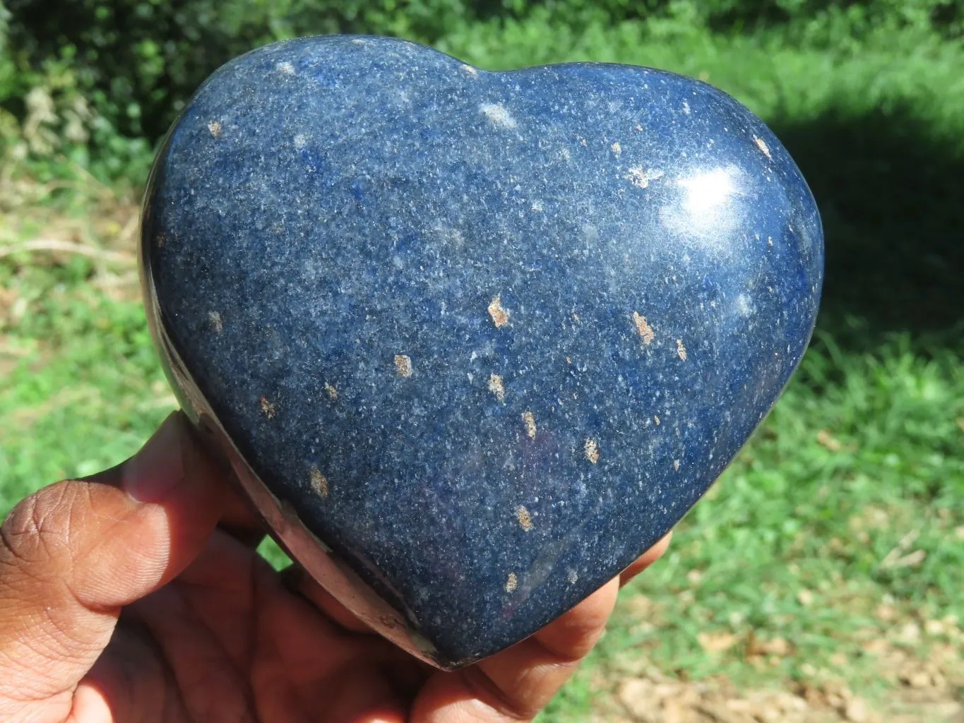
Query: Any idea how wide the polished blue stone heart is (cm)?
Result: 10.3 cm
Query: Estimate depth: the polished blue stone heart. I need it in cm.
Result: 22.0 cm
